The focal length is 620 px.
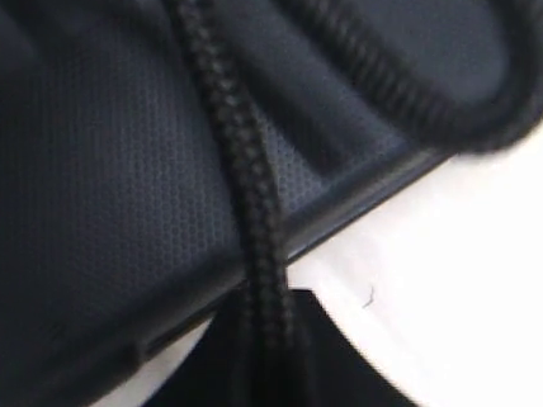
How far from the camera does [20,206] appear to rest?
13.2 cm

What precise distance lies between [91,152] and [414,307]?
11.5 centimetres

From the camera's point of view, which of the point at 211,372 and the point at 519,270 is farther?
the point at 519,270

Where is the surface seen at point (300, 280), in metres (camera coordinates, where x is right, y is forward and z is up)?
(0.009, 0.198, -0.024)

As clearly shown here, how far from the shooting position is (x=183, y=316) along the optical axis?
0.139 metres

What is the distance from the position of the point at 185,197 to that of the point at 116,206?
15mm

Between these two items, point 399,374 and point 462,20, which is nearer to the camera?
point 462,20

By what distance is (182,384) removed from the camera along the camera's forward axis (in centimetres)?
8.3

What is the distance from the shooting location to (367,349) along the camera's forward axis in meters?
0.197

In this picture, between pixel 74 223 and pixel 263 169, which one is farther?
pixel 74 223

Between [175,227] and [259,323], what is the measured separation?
0.131ft

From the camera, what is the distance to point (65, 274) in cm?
13.1

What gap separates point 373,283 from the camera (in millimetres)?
200

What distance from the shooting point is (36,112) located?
0.441 feet

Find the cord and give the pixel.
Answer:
[221, 141]

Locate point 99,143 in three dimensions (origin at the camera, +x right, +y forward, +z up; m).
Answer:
(-0.037, 0.135, 0.013)

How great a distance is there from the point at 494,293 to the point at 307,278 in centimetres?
5.9

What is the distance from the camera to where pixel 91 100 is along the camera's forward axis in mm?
136
